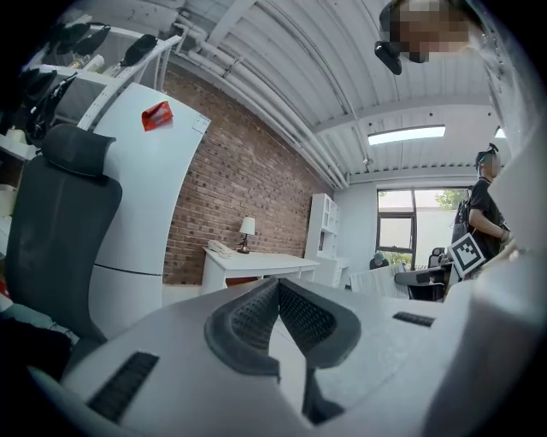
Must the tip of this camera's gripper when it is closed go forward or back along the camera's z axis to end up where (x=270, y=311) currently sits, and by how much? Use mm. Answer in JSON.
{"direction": "back", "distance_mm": 20}

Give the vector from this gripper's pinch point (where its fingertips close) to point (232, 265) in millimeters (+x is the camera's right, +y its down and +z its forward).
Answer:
(-278, 254, 659)

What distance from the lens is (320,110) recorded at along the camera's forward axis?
1548mm

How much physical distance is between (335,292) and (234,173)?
4.719 feet

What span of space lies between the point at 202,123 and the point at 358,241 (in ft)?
10.665

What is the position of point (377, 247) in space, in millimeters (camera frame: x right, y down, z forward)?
(2421, 718, 2540)

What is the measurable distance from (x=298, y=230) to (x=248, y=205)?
107.4cm

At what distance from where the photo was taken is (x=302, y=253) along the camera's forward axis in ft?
7.504

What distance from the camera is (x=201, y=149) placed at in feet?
3.480

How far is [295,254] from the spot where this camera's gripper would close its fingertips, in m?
2.119

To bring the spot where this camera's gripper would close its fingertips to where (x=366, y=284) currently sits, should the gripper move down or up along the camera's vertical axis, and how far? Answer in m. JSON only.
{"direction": "down", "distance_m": 0.103}

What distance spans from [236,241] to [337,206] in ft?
7.526

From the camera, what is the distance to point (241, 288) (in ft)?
0.290

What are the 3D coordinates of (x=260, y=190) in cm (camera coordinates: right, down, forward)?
(-18.0, -32.6, 158.4)

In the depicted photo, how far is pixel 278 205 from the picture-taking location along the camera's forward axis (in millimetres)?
1813

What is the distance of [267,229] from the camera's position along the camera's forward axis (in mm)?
1676

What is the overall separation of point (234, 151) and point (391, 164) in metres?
3.169

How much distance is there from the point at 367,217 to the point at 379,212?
0.486m

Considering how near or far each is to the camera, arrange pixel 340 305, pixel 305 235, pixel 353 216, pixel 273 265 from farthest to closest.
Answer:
pixel 353 216, pixel 305 235, pixel 273 265, pixel 340 305

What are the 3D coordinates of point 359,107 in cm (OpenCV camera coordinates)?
(120.0, -154.8, 130.3)

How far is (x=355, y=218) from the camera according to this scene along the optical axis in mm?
2780

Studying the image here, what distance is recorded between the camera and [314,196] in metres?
2.343

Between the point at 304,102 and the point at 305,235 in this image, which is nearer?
the point at 304,102

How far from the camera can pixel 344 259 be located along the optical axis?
2214mm

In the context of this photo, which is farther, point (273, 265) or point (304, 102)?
point (304, 102)

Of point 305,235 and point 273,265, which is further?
point 305,235

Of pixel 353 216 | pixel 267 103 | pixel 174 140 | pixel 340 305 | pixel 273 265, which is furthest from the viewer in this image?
pixel 353 216
